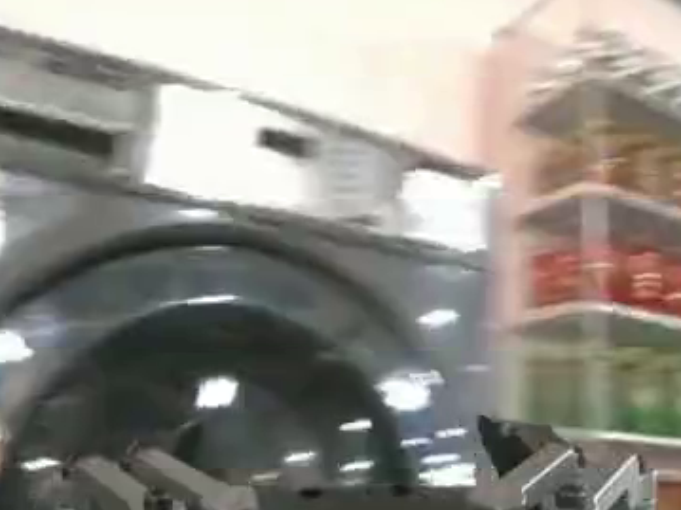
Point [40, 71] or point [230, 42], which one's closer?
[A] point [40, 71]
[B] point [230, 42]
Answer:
A
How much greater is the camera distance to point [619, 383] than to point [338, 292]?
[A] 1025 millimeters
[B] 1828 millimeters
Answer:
A
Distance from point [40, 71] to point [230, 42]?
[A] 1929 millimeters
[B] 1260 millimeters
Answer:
B
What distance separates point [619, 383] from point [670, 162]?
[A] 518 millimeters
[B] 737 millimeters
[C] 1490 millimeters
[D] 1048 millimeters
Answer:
B
